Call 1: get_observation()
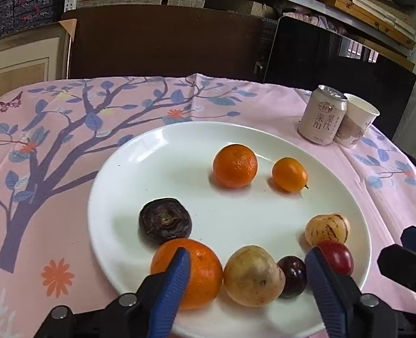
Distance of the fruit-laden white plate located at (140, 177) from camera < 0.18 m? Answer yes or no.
no

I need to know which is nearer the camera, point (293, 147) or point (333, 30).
point (293, 147)

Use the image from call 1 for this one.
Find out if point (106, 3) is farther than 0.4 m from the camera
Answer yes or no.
yes

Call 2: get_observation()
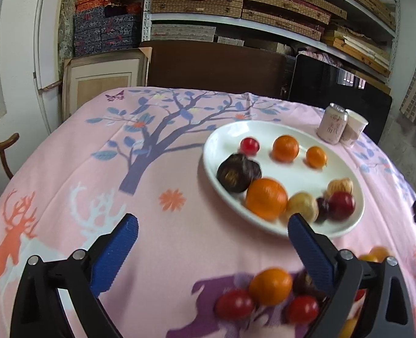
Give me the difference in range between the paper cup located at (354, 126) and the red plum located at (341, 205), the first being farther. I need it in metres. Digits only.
0.167

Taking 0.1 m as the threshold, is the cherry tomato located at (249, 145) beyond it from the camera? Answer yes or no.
yes

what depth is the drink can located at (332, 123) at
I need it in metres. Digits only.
0.368

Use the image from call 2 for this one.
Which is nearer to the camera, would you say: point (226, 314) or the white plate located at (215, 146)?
point (226, 314)

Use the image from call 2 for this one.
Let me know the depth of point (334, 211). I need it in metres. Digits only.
0.195

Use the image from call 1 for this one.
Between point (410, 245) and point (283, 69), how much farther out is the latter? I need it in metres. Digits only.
0.866

